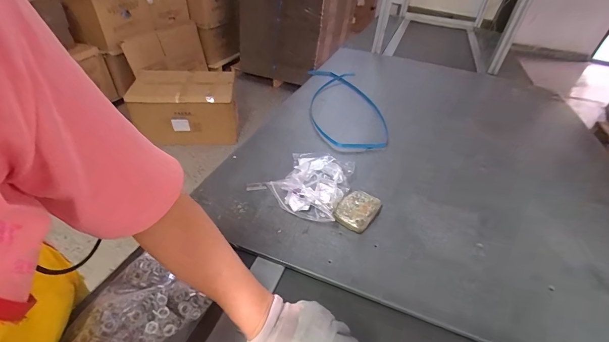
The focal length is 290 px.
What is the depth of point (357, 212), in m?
0.521
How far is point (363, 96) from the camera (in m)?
0.635
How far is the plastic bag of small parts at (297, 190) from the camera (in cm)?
57.7
